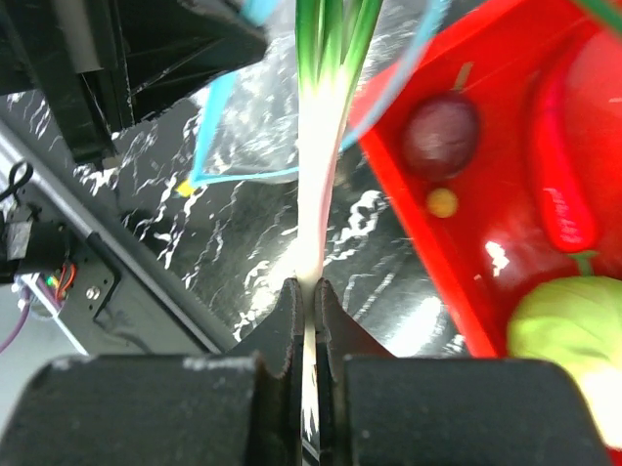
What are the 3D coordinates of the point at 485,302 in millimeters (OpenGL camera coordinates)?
(137, -55, -298)

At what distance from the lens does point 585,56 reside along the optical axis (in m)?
0.27

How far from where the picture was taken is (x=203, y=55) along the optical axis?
0.549ft

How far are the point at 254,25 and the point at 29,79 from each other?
0.318 feet

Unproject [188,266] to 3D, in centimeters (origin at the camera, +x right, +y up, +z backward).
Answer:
(-13.2, -3.6, -41.2)

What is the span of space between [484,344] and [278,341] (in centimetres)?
19.2

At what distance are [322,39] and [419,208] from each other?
16.8 centimetres

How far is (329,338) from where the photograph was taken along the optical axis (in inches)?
3.41

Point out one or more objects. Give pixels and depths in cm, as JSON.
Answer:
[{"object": "toy spring onion", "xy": [324, 175], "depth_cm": 12.9}, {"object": "red chilli", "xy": [560, 185], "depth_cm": 25.5}]

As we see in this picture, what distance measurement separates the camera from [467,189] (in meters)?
0.30

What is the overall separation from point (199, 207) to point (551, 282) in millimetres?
325

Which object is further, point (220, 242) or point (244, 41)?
point (220, 242)

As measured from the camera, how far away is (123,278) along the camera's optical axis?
1.459ft

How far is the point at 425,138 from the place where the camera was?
0.870 ft

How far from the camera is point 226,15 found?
0.15m

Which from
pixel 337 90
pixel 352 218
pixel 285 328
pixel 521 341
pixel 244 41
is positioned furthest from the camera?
pixel 352 218

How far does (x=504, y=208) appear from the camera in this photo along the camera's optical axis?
0.29 m

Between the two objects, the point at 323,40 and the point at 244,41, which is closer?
the point at 323,40
